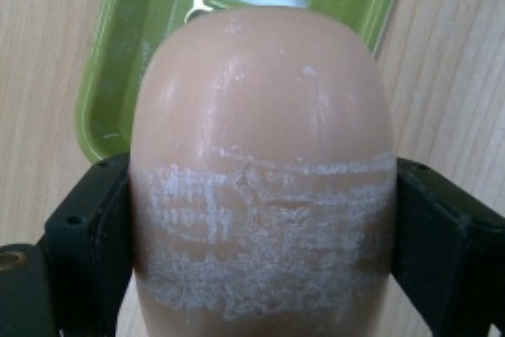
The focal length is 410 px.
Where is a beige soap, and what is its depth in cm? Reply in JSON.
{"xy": [263, 153], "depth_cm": 6.5}
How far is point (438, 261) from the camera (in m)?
0.068
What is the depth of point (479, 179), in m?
0.159
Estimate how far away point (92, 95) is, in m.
0.139
